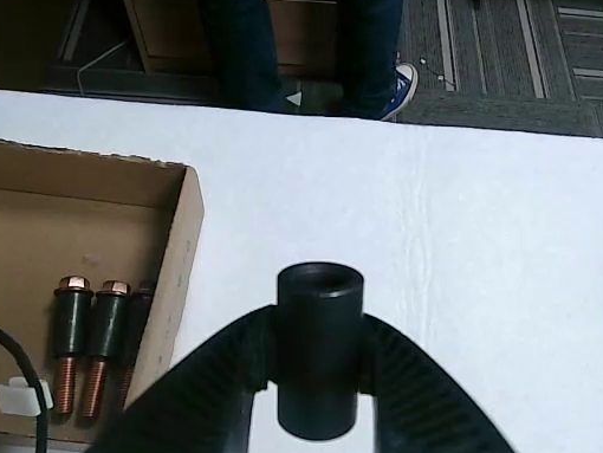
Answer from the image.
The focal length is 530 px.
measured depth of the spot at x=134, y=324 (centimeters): 30.9
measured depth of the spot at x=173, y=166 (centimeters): 31.4
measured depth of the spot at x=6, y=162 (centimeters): 33.2
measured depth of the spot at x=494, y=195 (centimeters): 36.5
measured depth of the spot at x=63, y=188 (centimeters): 34.8
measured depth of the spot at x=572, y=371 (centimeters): 30.6
